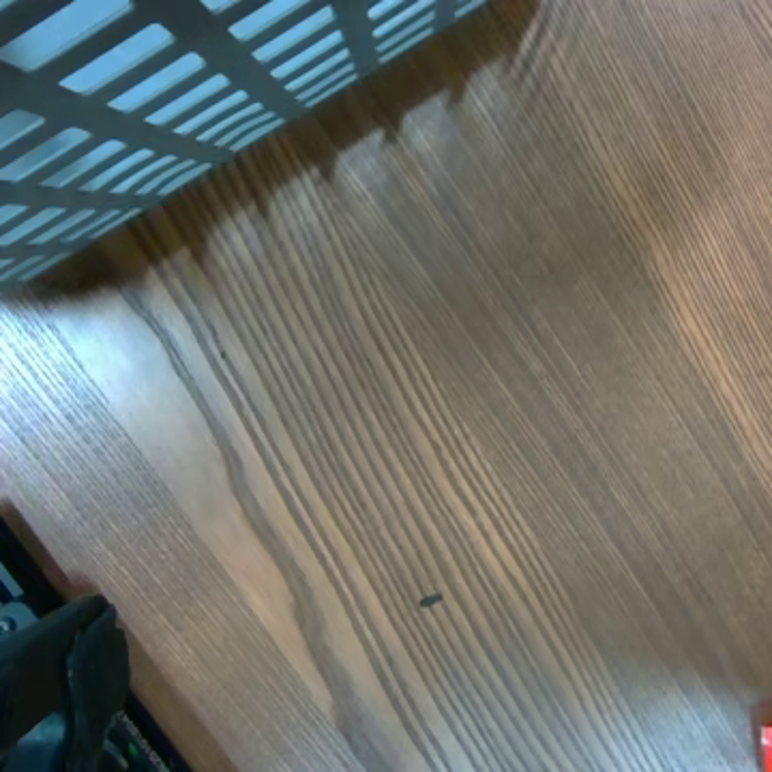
Query: Please say distance from gripper finger tip until the white grid basket near 41,129.
[a] 23.0 inches [b] 11.9 inches [c] 3.1 inches [d] 6.1 inches
Result: d
